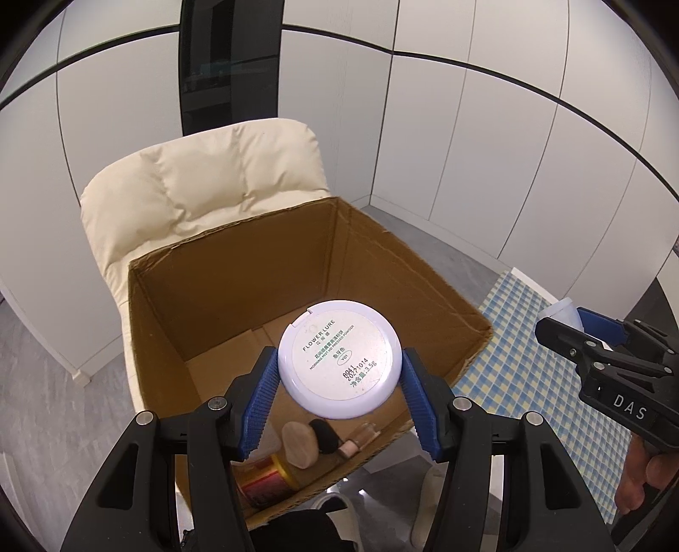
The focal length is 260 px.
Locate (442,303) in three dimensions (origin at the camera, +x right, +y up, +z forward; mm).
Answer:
(118, -19, 276)

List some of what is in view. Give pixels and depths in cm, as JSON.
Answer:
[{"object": "cardboard box", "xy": [296, 271], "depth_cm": 40.5}, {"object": "armchair", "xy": [199, 187], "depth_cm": 41.7}]

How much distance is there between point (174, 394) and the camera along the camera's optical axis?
0.703ft

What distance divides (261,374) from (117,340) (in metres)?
1.051

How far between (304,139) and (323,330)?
0.500 metres

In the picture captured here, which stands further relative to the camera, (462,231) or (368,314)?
(462,231)

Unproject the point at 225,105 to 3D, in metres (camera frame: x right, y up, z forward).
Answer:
(-0.361, 0.584, 0.630)

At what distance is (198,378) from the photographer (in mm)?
353

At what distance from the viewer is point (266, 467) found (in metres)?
0.243

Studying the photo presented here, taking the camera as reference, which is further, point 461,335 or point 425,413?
point 461,335

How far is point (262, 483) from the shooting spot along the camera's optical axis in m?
0.224

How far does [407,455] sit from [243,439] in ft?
1.321

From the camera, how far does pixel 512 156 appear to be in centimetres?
91.9

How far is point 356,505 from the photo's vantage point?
53.9 centimetres

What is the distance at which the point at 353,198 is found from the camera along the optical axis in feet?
4.955

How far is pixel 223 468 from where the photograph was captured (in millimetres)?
47

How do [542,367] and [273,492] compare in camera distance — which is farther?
[542,367]

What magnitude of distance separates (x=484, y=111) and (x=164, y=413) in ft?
4.773
